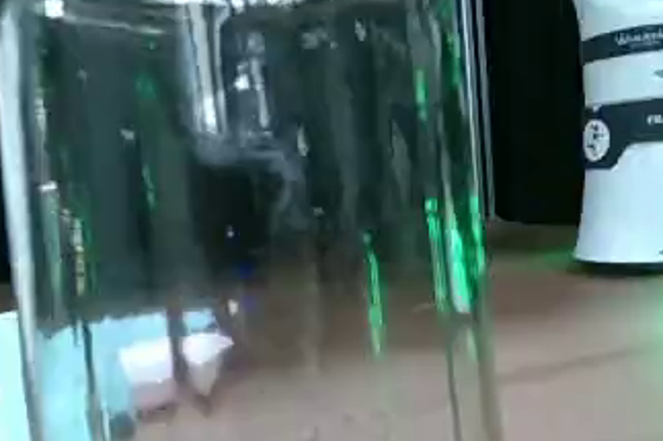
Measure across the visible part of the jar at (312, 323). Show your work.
True span ≈ 6.6 cm
Endpoints: (24, 352), (484, 306)
Apparent span = √((484 - 24)² + (352 - 306)²) = 462 px
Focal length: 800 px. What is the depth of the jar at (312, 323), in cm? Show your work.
Distance from the camera = focal length × true span / apparent span = 800 × 6.6 / 462 = 11.4 cm
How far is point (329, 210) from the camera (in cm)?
10.9
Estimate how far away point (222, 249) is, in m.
0.106
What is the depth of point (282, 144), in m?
0.105
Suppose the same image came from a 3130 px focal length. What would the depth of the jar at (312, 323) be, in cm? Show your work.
Distance from the camera = focal length × true span / apparent span = 3130 × 6.6 / 462 = 44.7 cm
